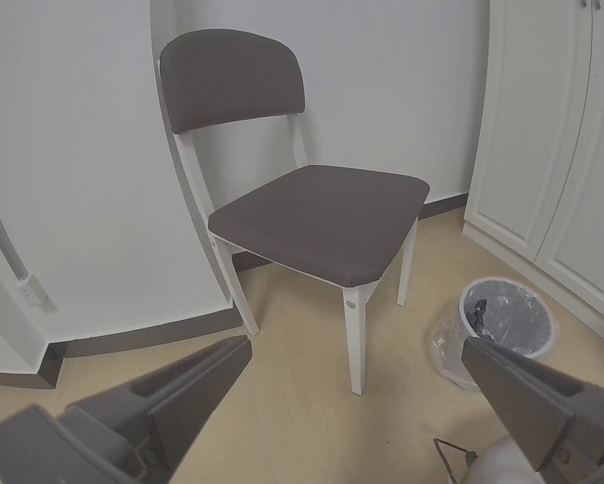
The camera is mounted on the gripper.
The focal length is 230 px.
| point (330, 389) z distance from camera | 55.6 centimeters |
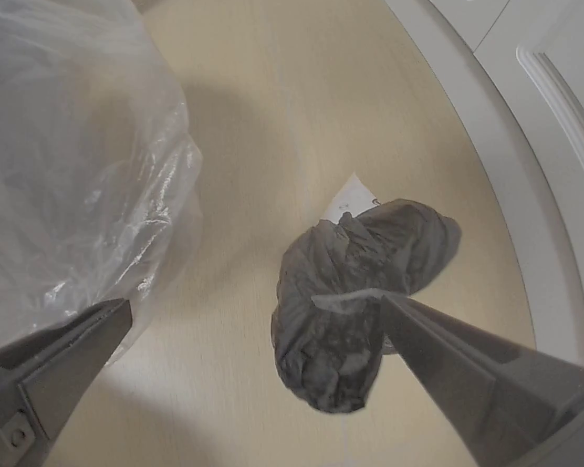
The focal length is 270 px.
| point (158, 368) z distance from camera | 22.2 centimeters |
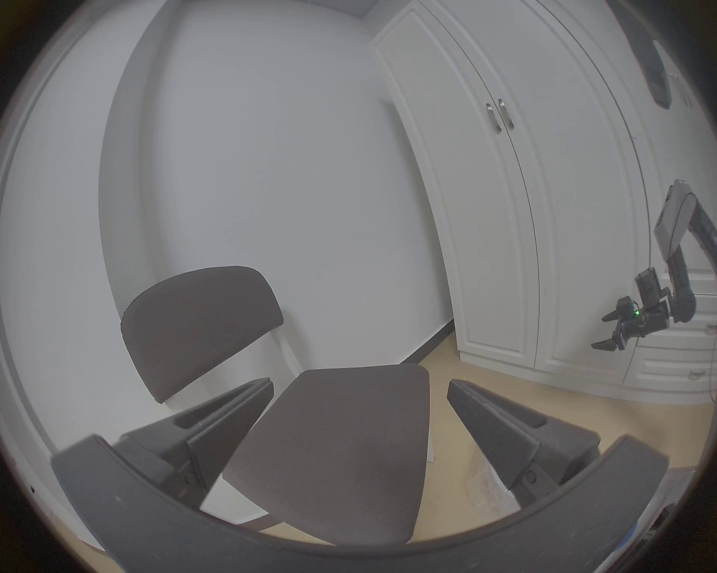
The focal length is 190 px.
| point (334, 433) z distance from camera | 30.1 centimeters |
